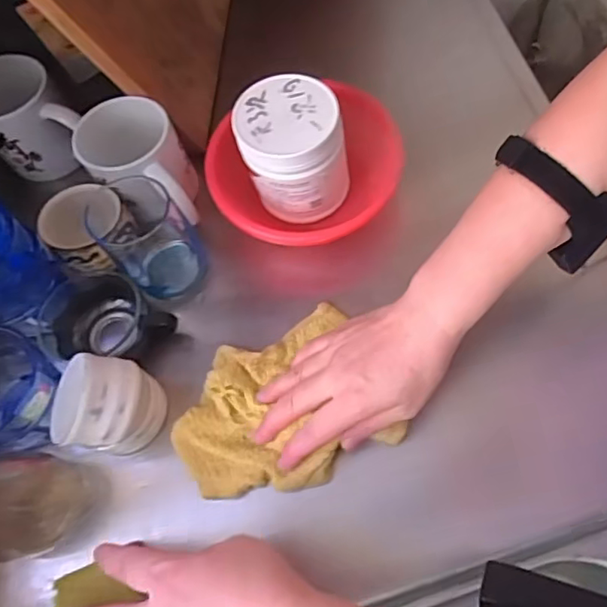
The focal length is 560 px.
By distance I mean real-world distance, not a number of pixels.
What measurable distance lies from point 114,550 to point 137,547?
0.023m

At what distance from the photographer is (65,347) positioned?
48.5 centimetres

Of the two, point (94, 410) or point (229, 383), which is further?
point (229, 383)

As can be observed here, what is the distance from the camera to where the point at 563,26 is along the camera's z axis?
86.1 centimetres

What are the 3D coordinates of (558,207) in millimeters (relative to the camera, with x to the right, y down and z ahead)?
(166, -63, 335)

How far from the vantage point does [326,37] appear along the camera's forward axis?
2.962 ft

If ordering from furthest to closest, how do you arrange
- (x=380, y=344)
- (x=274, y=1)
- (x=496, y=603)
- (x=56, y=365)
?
(x=274, y=1) > (x=56, y=365) > (x=380, y=344) > (x=496, y=603)

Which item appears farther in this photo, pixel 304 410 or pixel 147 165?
pixel 147 165

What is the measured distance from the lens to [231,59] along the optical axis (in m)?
0.855

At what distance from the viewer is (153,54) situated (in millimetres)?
508

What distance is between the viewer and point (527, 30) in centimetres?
90.1

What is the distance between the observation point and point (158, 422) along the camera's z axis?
19.12 inches

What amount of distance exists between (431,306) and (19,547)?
0.311m

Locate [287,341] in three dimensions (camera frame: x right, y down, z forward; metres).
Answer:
(-0.009, 0.027, 0.495)

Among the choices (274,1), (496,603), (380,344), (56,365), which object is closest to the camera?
(496,603)

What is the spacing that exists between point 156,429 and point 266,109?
0.884ft

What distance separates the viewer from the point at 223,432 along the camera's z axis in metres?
0.474

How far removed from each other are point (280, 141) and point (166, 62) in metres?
0.172

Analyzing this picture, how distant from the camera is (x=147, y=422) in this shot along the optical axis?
47.1 cm

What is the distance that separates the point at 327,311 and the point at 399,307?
0.334 ft

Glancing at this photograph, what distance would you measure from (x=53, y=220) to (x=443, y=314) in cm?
33.8

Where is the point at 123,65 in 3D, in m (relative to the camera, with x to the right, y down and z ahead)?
(-0.150, -0.205, 0.476)

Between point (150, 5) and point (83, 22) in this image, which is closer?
point (83, 22)
